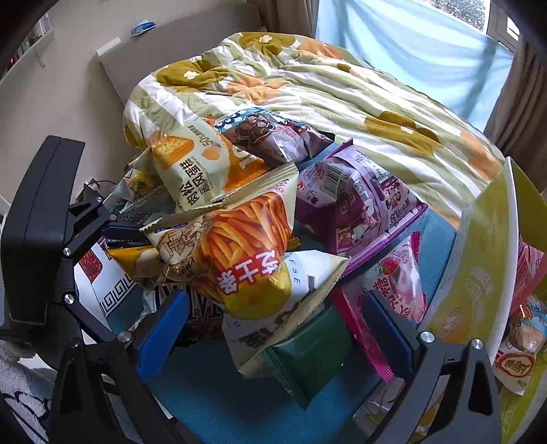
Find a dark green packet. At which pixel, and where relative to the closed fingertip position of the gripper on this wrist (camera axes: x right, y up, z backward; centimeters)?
(315, 348), offset (2.8, -4.5, -0.1)

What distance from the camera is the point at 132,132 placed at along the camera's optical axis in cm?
68.9

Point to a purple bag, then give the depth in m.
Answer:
[355, 202], 0.151 m

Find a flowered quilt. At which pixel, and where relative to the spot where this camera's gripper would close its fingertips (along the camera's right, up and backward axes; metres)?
(307, 89), offset (0.137, 0.616, -0.566)

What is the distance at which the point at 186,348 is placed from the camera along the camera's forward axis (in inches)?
6.41

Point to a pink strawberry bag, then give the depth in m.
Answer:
[400, 283], 0.146 m

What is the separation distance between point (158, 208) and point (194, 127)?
94mm

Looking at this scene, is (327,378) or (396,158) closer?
(327,378)

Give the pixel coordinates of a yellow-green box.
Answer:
(479, 273)

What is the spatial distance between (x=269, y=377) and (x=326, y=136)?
0.906 feet

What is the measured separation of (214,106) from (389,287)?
77.3cm

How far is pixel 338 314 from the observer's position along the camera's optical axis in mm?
164

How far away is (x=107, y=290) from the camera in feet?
0.632

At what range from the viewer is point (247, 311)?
102 millimetres

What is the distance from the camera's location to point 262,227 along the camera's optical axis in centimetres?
10.8

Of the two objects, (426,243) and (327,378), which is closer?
(327,378)

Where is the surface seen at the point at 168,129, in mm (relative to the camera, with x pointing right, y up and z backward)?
(-384, 376, -629)

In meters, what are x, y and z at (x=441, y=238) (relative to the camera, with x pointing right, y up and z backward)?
(0.212, -0.006, -0.203)

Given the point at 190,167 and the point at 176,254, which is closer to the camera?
the point at 176,254

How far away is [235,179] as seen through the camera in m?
0.166

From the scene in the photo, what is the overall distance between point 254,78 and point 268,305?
98.3cm

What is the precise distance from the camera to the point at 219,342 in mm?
166
